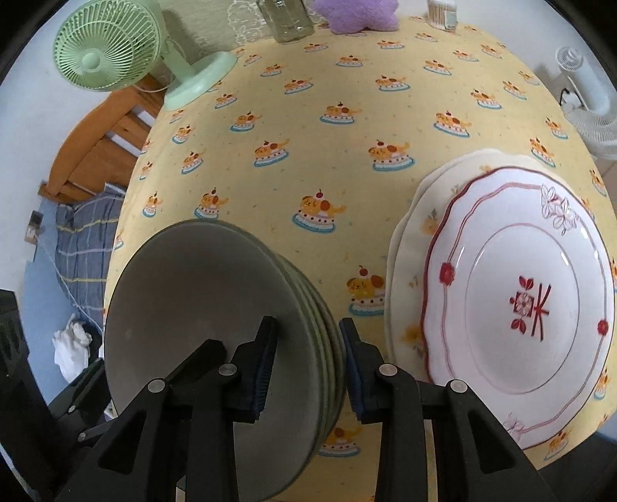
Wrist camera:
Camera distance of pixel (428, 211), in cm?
12.3 cm.

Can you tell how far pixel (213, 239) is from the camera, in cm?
9.1 cm.

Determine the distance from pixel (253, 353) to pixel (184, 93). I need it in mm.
456 mm.

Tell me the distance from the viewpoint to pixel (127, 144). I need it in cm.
54.4 cm.

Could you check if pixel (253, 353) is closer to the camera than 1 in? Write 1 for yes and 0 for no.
0

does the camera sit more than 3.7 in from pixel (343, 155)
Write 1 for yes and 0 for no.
1

